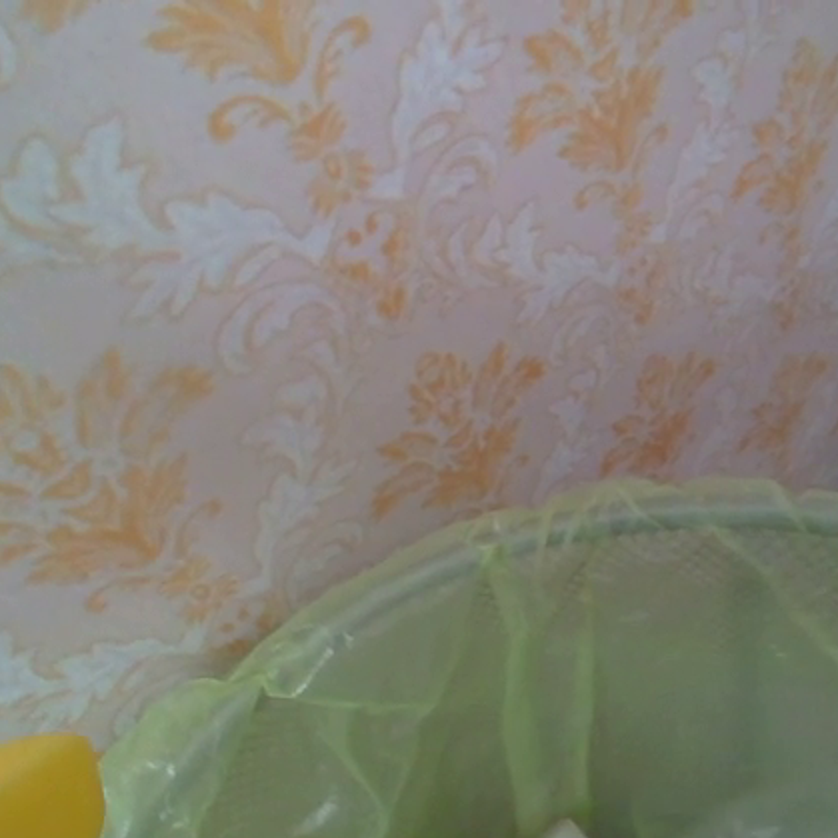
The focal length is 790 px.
<question>In screen terms, is the wallpaper @ x=349, y=301 up or down from the bin @ x=687, y=513?</question>
<answer>up</answer>
<question>Consider the bin @ x=687, y=513. Is the wallpaper @ x=349, y=301 to its right or its left in the image?</question>
<answer>left</answer>
